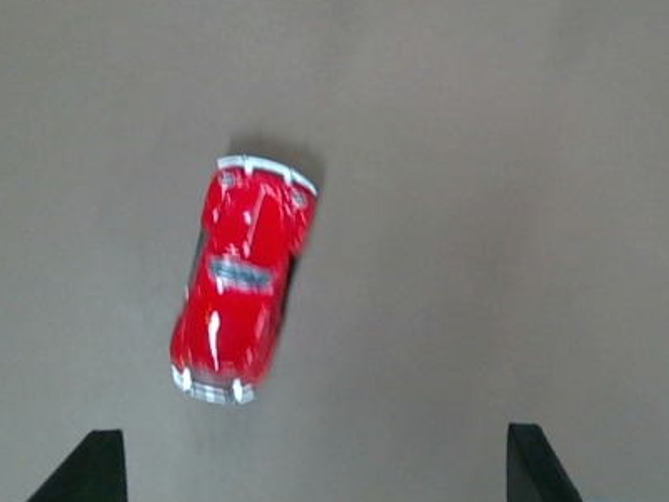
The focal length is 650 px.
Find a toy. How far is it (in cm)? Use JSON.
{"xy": [257, 217], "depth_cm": 25.9}
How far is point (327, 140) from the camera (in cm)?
27.1
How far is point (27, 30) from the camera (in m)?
0.25
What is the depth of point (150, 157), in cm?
27.0
